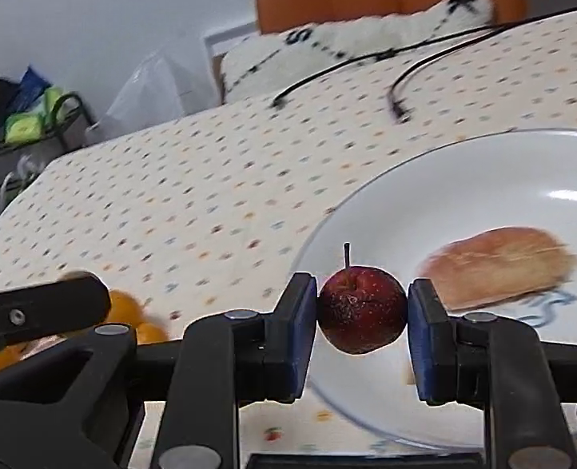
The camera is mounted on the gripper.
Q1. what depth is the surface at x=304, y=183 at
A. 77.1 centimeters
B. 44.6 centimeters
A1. B

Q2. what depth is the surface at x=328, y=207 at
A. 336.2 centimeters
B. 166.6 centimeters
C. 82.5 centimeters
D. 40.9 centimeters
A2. D

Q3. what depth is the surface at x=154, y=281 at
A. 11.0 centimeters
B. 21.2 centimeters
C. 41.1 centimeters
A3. C

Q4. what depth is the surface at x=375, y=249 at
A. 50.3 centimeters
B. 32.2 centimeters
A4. B

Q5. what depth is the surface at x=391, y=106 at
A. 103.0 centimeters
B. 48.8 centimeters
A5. B

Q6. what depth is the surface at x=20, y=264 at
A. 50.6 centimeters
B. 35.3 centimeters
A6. A

